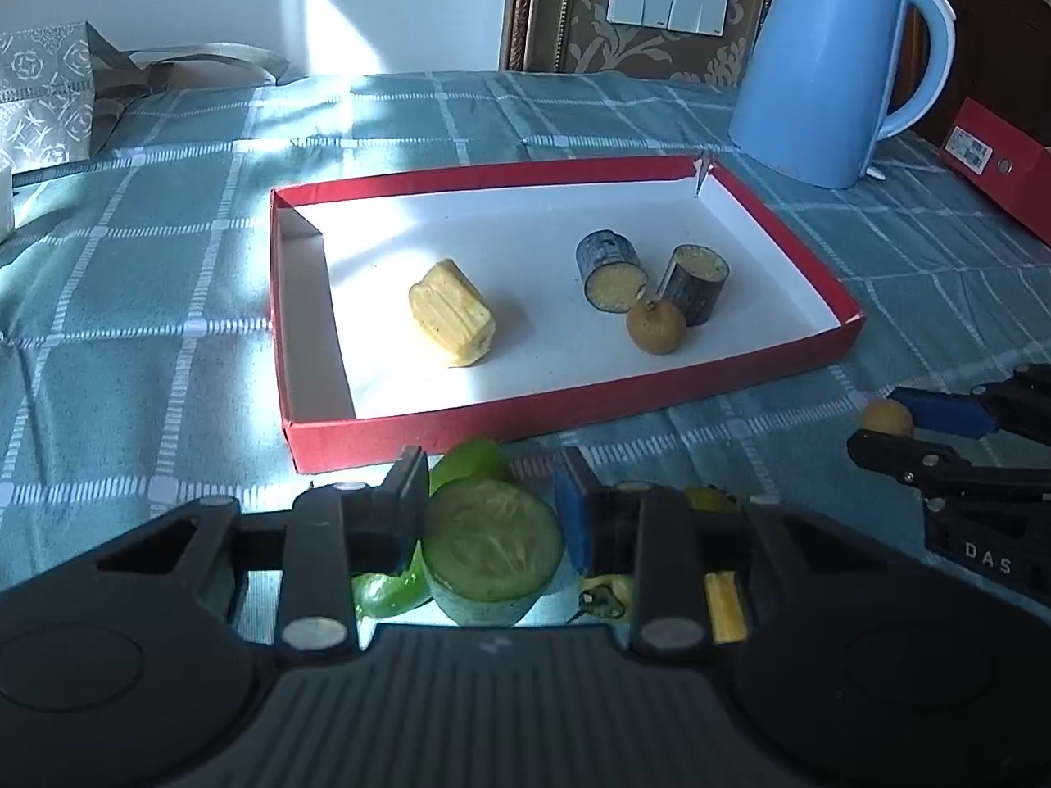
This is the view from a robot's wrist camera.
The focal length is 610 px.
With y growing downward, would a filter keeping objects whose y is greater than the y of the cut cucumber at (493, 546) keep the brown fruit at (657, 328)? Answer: no
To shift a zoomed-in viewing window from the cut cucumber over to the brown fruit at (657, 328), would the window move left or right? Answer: right
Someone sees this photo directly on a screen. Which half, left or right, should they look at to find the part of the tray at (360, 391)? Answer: left
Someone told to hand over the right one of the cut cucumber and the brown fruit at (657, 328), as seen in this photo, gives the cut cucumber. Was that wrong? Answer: yes
